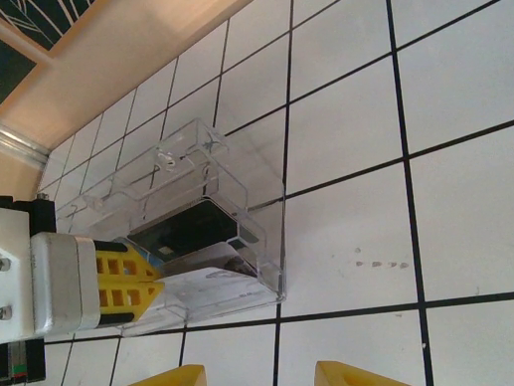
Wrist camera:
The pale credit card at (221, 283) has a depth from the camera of 29.3 cm.
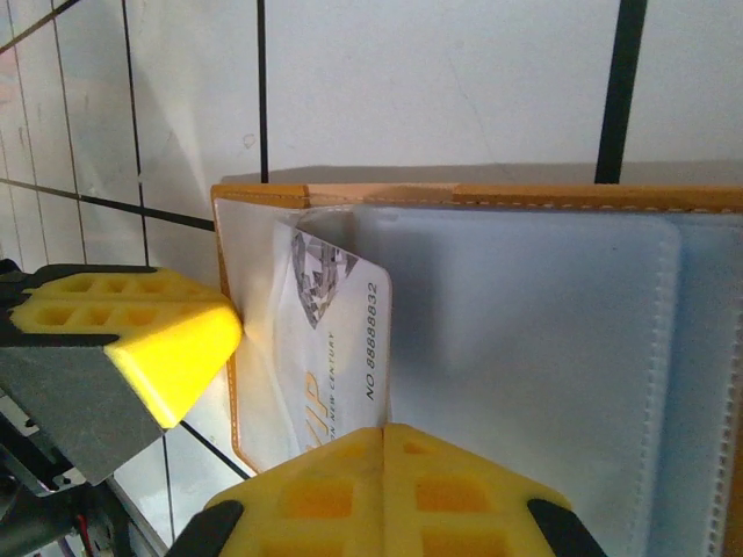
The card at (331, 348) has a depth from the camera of 10.5 cm.
